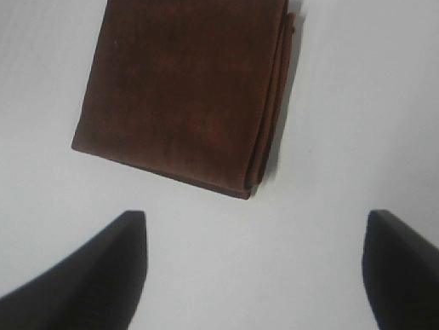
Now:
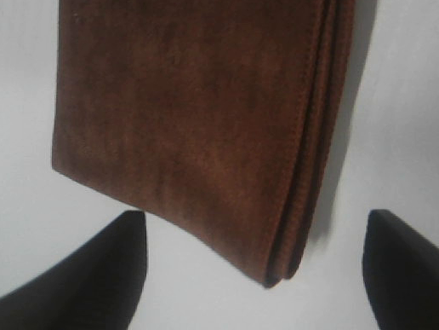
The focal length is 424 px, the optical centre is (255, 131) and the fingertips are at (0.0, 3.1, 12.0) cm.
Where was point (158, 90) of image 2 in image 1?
[172, 86]
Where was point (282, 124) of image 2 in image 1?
[254, 99]
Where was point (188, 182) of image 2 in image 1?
[189, 140]
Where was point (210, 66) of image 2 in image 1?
[210, 69]
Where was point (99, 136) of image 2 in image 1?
[122, 118]
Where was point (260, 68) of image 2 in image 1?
[242, 69]
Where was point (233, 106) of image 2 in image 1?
[224, 92]
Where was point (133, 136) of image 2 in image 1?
[150, 116]
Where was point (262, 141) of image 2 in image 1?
[241, 110]
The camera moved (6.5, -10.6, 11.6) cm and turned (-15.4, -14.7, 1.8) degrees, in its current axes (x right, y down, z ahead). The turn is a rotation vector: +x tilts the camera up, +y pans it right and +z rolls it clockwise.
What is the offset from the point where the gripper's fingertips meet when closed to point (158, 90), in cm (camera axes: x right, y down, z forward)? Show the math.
In image 1: (172, 86)
Lens distortion: small
With the camera's turn undone = (172, 86) rotated by (15.4, 14.7, -1.8) degrees = (277, -33)
Shift in y = -33 - 90 = -123 px
Pixels from centre = -33 - 131 = -164 px
Depth = (focal length * move down - pixels from centre * move ahead) / shift = (424 * (-10.6) - (-164) * 11.6) / (-123) = (-4494.4 - (-1902.4)) / (-123) = -2592 / (-123) = 21.1 cm
Right of the camera = (x - centre x) * depth / focal length = (158 - 255) * 21.1 / 424 = -4.8 cm
Down from the camera = (y - centre y) * depth / focal length = (90 - 131) * 21.1 / 424 = -2.0 cm
Offset = (right, down, depth) - fingertips = (-4.8, -2.0, 21.1) - (0.0, 3.1, 12.0) = (-4.8, -5.1, 9.1) cm
Between the fingers? no
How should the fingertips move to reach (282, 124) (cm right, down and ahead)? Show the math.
In image 1: (254, 99)
Lens distortion: small
With the camera's turn undone = (254, 99) rotated by (15.4, 14.7, -1.8) degrees = (366, -27)
Shift in y = -27 - 124 = -151 px
Pixels from centre = -27 - 131 = -158 px
Depth = (focal length * move down - pixels from centre * move ahead) / shift = (424 * (-10.6) - (-158) * 11.6) / (-151) = (-4494.4 - (-1832.8)) / (-151) = -2661.6 / (-151) = 17.6 cm
Right of the camera = (x - centre x) * depth / focal length = (282 - 255) * 17.6 / 424 = 1.1 cm
Down from the camera = (y - centre y) * depth / focal length = (124 - 131) * 17.6 / 424 = -0.3 cm
Offset = (right, down, depth) - fingertips = (1.1, -0.3, 17.6) - (0.0, 3.1, 12.0) = (1.1, -3.4, 5.6) cm
Between the fingers? no
